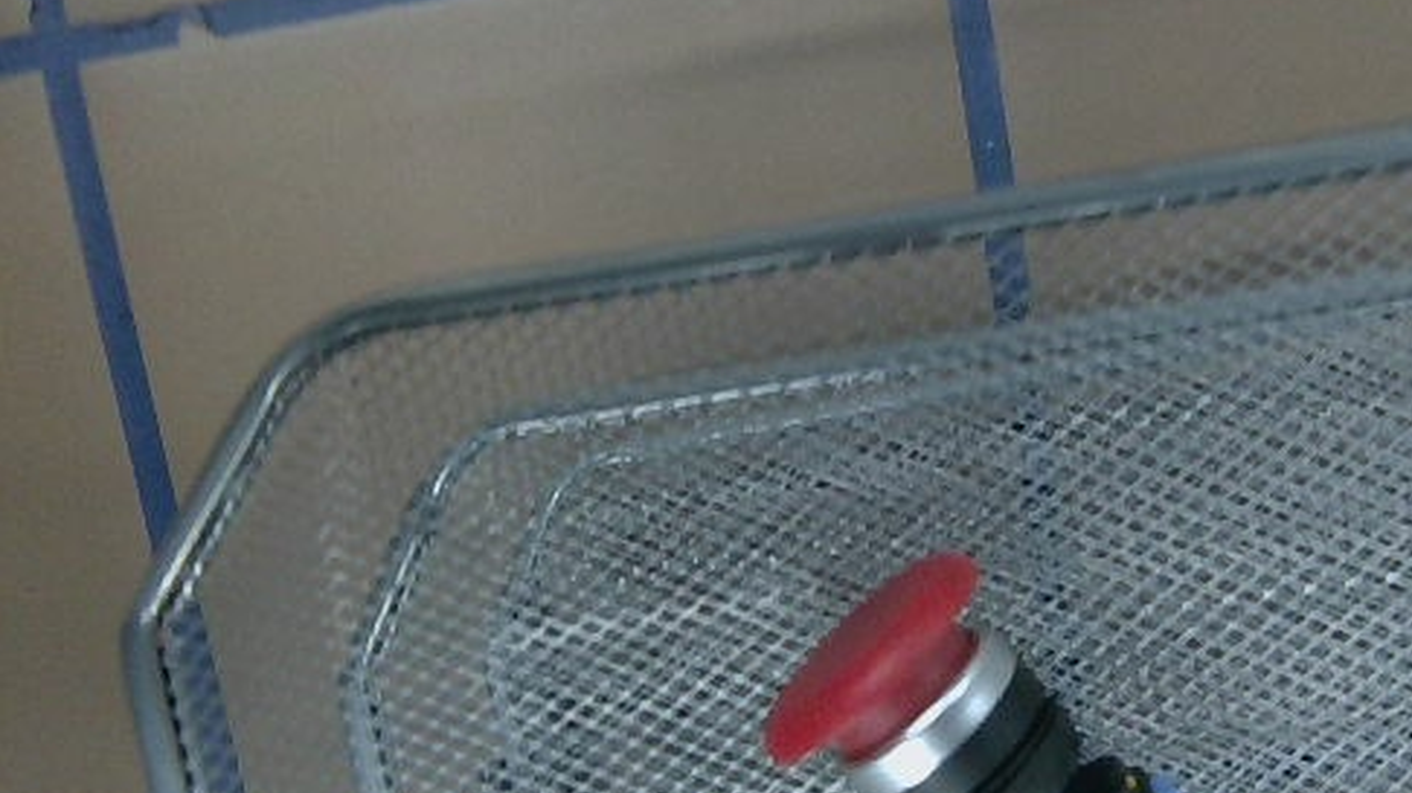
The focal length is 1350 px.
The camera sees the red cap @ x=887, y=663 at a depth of 22.3 cm.
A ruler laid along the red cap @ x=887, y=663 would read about 4.7 cm.
